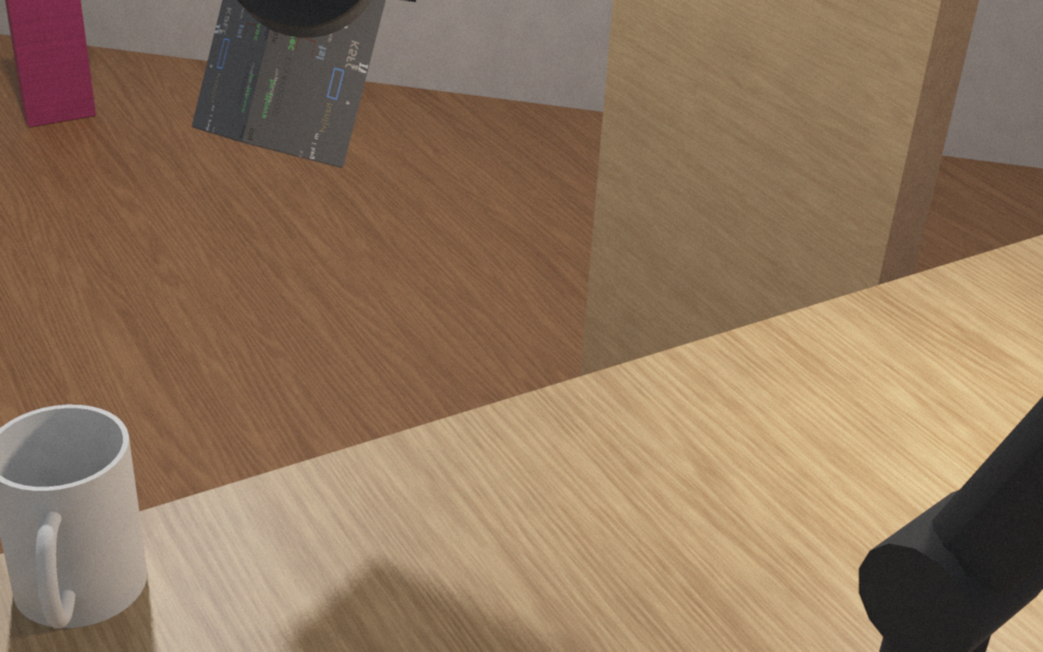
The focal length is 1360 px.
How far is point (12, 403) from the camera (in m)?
2.47
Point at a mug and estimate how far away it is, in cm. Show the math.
Location: (70, 516)
Edge pixels: (53, 406), (83, 626)
Size in the image = √((83 − 53)² + (626 − 406)²) = 222 px
Physical size ≈ 12.6 cm
Depth = focal length × physical size ÷ size in the image = 1360 × 12.6 ÷ 222 = 77.2 cm
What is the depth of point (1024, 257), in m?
1.18
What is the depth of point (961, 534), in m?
0.54
